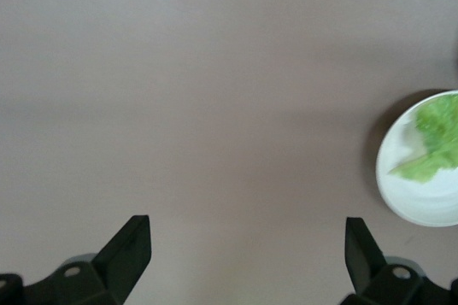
Project the fingertip-to-lettuce at (449, 124) vector onto the approach axis: how long is it? Measure in centimeters. No need to be exact. Don't use digits. Answer: thirty-four centimetres
Should the hand be moved left or right to match up with the lettuce at (449, 124)? Answer: right
Which way in the onboard image, up or down, gets the tool pointing at the lettuce at (449, 124)? Answer: up
